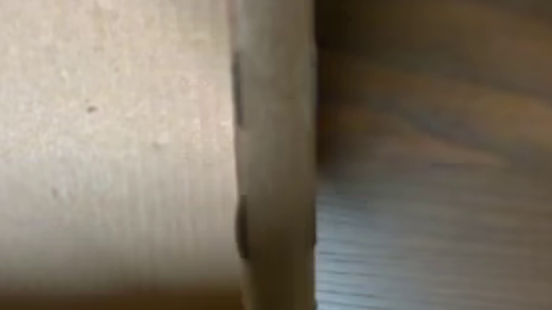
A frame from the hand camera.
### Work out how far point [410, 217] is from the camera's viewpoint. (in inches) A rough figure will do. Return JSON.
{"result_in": 8}

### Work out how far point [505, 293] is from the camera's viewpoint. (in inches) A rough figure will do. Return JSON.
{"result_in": 8}

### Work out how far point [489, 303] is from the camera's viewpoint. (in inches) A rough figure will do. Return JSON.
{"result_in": 8}

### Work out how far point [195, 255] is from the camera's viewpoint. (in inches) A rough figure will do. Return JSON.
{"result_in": 7}

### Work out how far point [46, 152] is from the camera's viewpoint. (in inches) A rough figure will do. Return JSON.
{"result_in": 7}

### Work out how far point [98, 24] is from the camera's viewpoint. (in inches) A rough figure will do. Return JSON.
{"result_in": 7}

